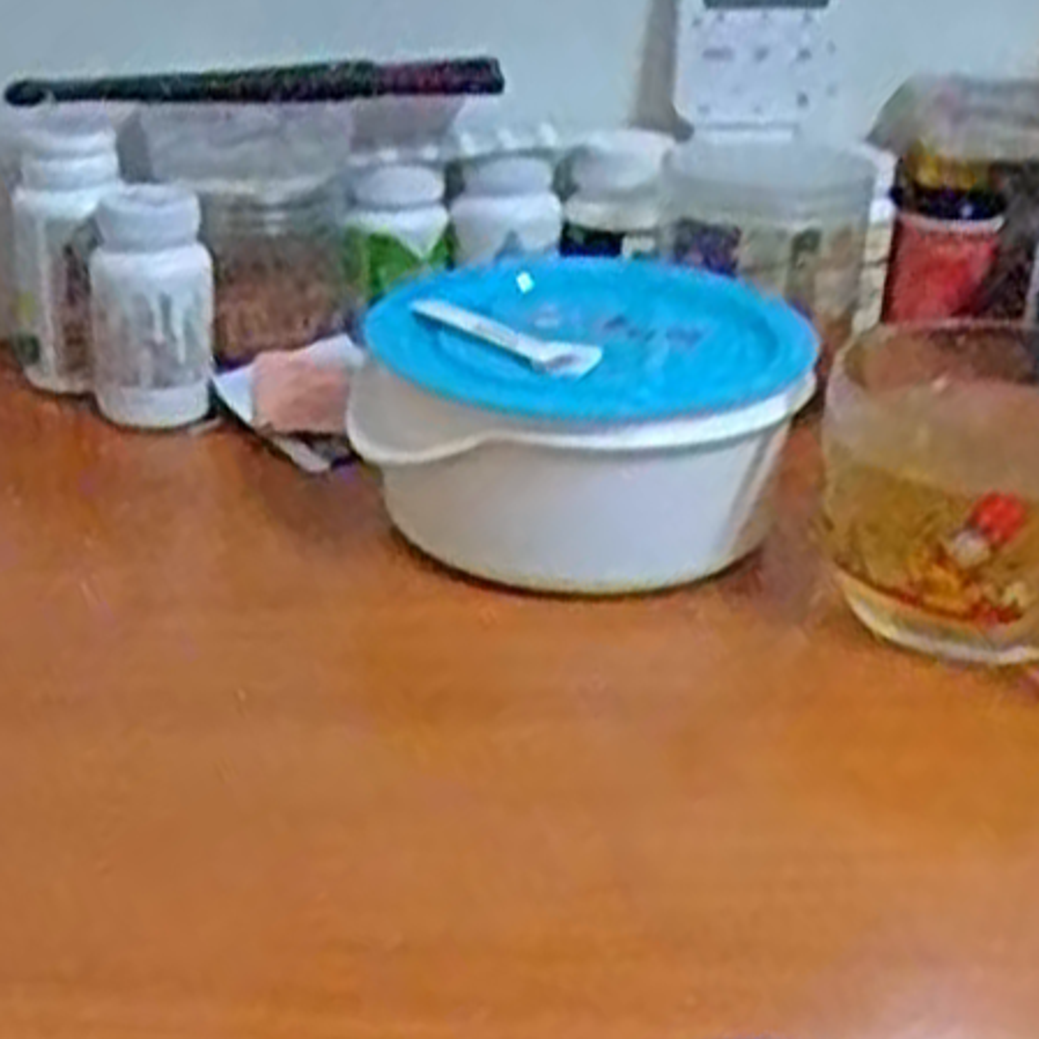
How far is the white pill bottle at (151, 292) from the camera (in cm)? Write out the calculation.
Edges: (149, 183), (152, 432)
Physical span: about 10.4 cm
Apparent span = sqrt((152 - 149)^2 + (432 - 183)^2) = 249 px
Focal length: about 1790 px
Depth = focal length * physical span / apparent span = 1790 * 10.4 / 249 = 74.8 cm
